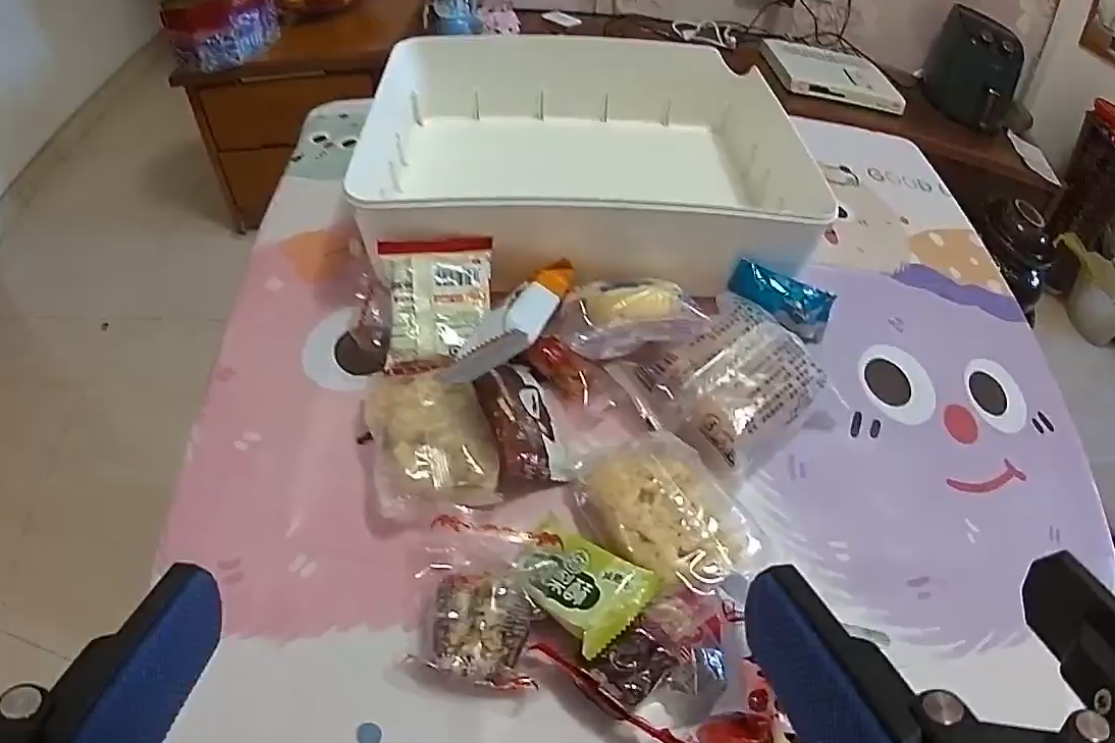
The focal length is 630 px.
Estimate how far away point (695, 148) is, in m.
0.510
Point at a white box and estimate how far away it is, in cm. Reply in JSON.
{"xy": [607, 155], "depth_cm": 50.4}
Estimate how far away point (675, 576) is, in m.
0.271
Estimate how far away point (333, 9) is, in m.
1.185
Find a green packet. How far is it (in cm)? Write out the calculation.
Position in the image: (579, 583)
Edges: (548, 614), (610, 552)
Size in pixels = √((610 − 548)² + (614 − 552)²) = 88 px
Actual size ≈ 4.0 cm
Distance = focal length × actual size / size in pixels = 630 × 4.0 / 88 = 28.6 cm
